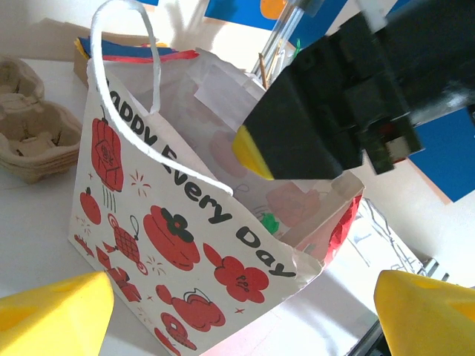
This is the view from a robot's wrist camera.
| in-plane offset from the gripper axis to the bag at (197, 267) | 1.3 in left; 3.2 in down |
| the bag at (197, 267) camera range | 8.5 in |
